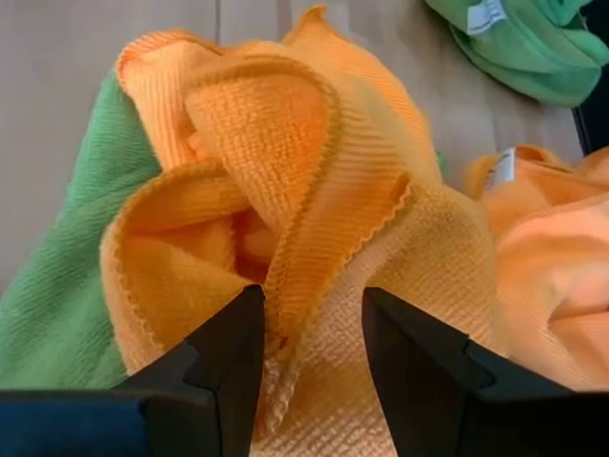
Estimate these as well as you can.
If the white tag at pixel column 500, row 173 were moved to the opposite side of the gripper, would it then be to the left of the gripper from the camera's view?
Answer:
yes
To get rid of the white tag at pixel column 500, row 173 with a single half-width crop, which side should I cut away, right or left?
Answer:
right
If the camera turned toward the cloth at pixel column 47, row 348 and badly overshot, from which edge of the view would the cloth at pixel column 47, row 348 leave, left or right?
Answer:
right
